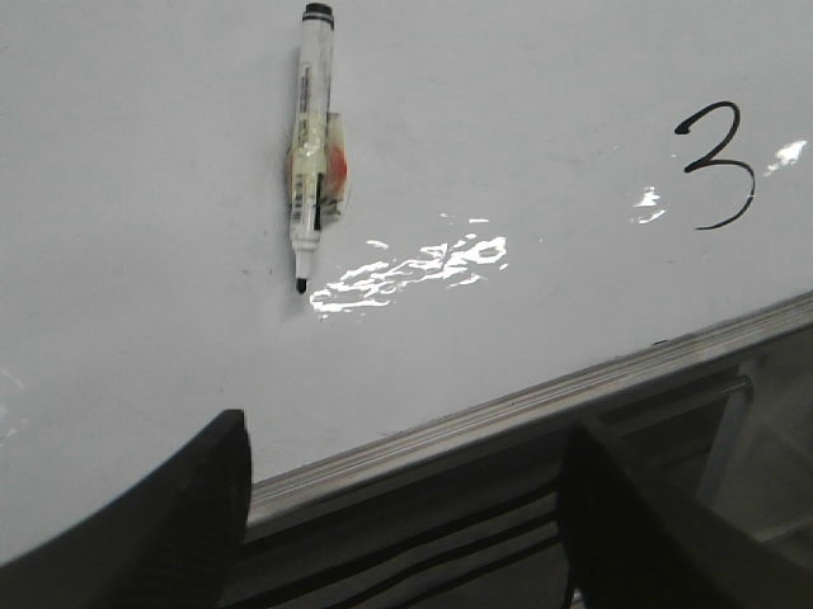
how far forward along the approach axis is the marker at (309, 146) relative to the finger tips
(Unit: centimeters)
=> 19.4 cm
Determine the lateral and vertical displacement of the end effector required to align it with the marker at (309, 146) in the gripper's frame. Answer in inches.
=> 1.7 in to the left and 1.1 in up
